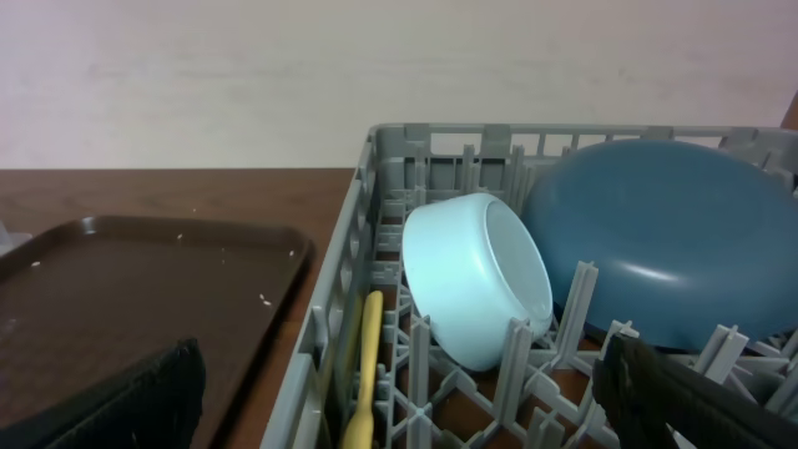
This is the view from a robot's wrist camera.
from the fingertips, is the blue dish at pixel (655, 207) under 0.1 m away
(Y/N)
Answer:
N.
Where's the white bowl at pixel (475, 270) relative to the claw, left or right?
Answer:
That's right.
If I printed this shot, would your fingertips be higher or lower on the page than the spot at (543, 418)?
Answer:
The fingertips are higher in the shot.
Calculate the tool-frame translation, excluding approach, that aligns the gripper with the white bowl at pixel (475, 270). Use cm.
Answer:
Go 4.3 cm right and 4.5 cm down.
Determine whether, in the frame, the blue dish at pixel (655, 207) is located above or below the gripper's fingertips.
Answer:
The blue dish at pixel (655, 207) appears above the gripper's fingertips in the frame.
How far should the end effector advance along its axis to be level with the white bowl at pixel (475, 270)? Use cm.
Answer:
That'd be 12.0 cm.
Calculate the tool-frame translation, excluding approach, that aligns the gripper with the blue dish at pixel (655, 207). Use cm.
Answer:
You'd move 18.4 cm right and 3.8 cm down.
